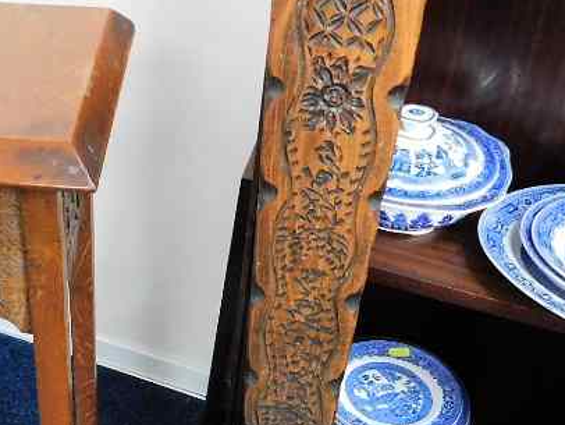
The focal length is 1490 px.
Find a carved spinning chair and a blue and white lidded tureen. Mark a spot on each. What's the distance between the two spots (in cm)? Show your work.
Carved spinning chair: at (315, 245), depth ≈ 169.9 cm
Blue and white lidded tureen: at (441, 172), depth ≈ 177.8 cm
Gap across the image ≈ 18.5 cm
Depth gap = 177.8 - 169.9 = 7.9 cm
Distance = sqrt(gap across the image^2 + depth gap^2) = sqrt(18.5^2 + 7.9^2) = 20.1 cm
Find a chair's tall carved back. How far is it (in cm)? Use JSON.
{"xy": [327, 144], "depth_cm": 161.7}
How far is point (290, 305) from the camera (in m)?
1.755
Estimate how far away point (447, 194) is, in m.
1.764
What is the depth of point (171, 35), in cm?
209.4
